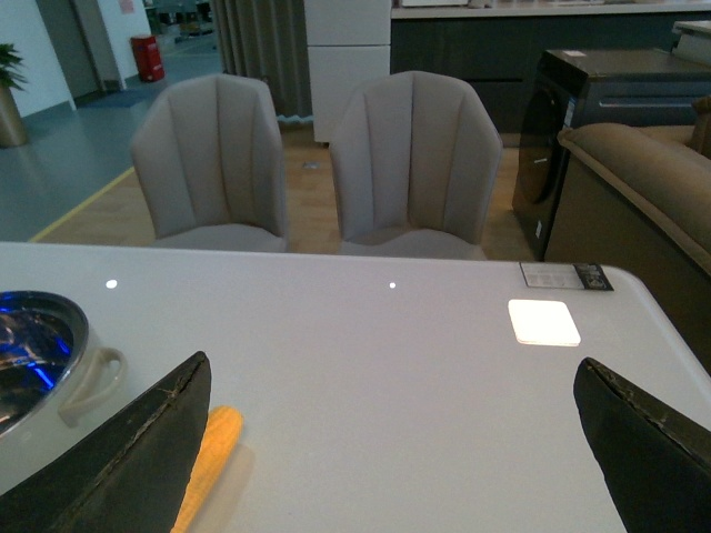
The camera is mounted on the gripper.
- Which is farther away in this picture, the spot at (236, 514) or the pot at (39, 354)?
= pot at (39, 354)
